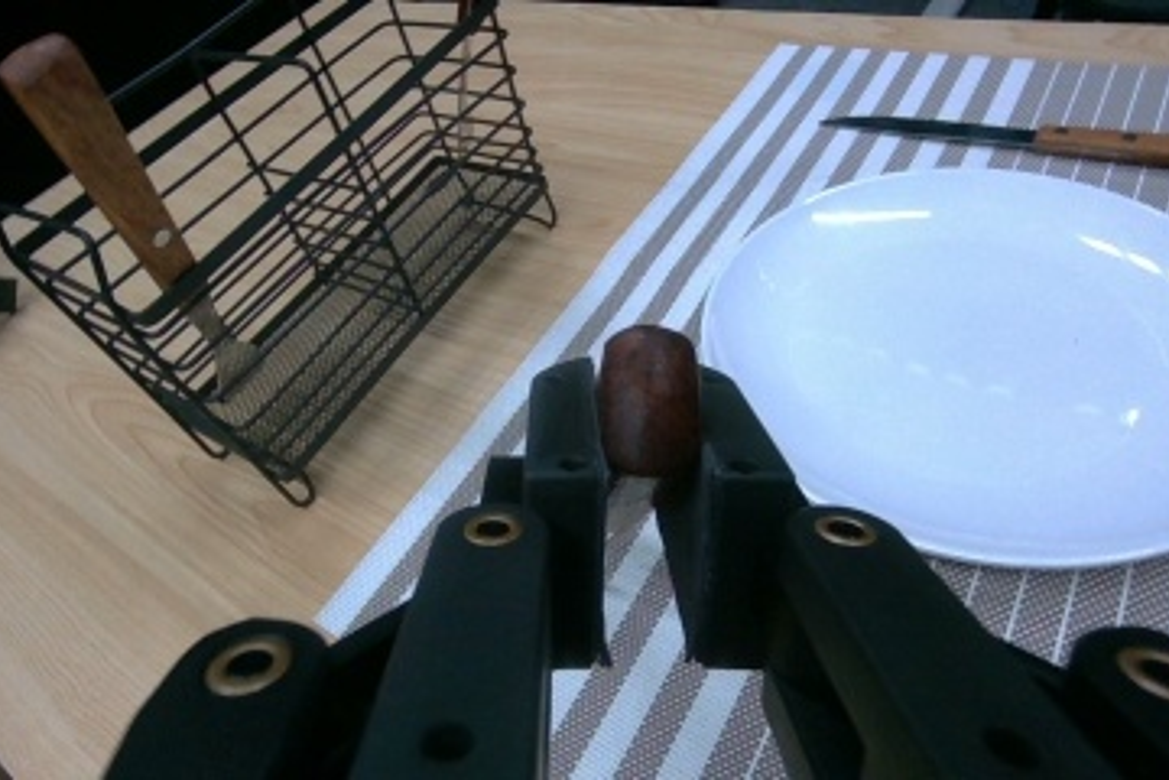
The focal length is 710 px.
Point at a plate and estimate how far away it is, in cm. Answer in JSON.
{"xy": [975, 323], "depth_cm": 29.1}
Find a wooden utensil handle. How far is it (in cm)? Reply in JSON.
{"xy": [43, 73], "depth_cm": 15.2}
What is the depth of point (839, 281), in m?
0.321
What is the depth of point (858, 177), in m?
0.370
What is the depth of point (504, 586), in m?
0.063
